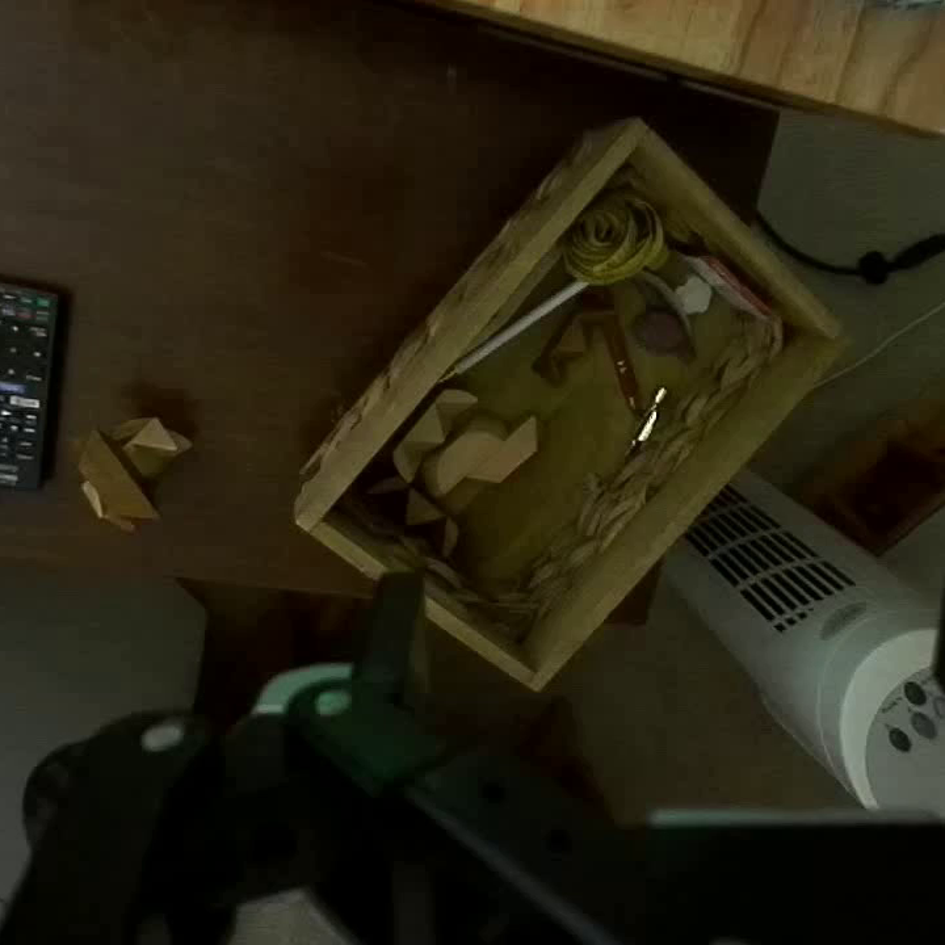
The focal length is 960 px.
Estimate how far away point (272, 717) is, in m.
0.117
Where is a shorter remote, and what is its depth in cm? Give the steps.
Pixel: (11, 415)
Opposite edges: (6, 484), (20, 284)
Apparent size = √((20 − 6)² + (484 − 284)²) = 200 px
Real size ≈ 12.8 cm
Depth = focal length × real size / apparent size = 960 × 12.8 / 200 = 61.4 cm
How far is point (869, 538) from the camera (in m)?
1.151
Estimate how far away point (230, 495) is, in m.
0.653
